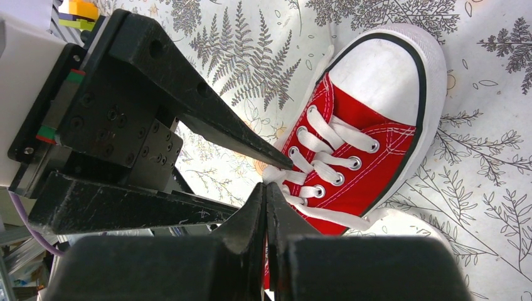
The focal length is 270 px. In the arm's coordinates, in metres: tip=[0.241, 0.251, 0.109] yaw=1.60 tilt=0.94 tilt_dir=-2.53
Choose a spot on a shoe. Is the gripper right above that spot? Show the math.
Shoe: pixel (355, 142)
Going straight down, the gripper lands at: (314, 170)
Offset right in the image ~ 0.027 m
Offset up in the image ~ 0.021 m
Image right, in the arm's axes = (cos(yaw), sin(yaw)) = (cos(1.60), sin(1.60)) = (-0.029, 1.000)
Image up, in the arm's axes = (-sin(yaw), cos(yaw)) = (-1.000, -0.029)
Move = offset right * image right + offset up * image up = 0.027 * (-0.029, 1.000) + 0.021 * (-1.000, -0.029) = (-0.022, 0.026) m
New position = tip + move = (0.241, 0.251) + (-0.022, 0.026) = (0.219, 0.277) m
Distance to move = sqrt((-0.022)**2 + 0.026**2) = 0.034 m
Lined up (within 0.02 m)? 0.034 >= 0.02, so no
